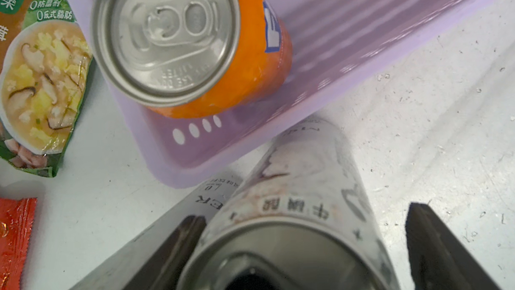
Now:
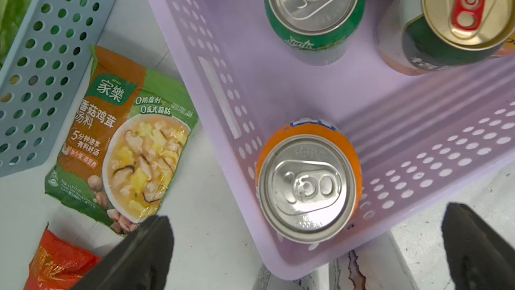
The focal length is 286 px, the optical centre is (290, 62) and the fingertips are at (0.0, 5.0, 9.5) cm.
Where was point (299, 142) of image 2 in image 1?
out of view
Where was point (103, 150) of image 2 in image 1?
out of view
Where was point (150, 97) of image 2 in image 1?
[48, 0]
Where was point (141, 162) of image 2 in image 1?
[44, 82]
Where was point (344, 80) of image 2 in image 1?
out of view
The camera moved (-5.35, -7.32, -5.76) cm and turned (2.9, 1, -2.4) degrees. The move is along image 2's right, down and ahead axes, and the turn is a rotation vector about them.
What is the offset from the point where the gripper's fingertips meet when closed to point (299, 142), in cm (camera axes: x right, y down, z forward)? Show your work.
In image 1: out of view, so can't triangulate
Estimated depth ≈ 16.2 cm
Right of the camera ≈ 0.5 cm
Down from the camera ≈ 4.3 cm
Offset = (right, down, depth) − fingertips = (0.5, 4.3, 16.2) − (0.0, 5.0, 9.5) = (0.5, -0.7, 6.7) cm
Is that point where the fingertips would close? no
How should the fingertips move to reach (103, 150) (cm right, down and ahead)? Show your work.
In image 1: out of view, so can't triangulate
Estimated depth ≈ 27.8 cm
Right of the camera ≈ -18.3 cm
Down from the camera ≈ 8.0 cm
Offset = (right, down, depth) − fingertips = (-18.3, 8.0, 27.8) − (0.0, 5.0, 9.5) = (-18.3, 3.0, 18.3) cm
Is that point where the fingertips would close? no
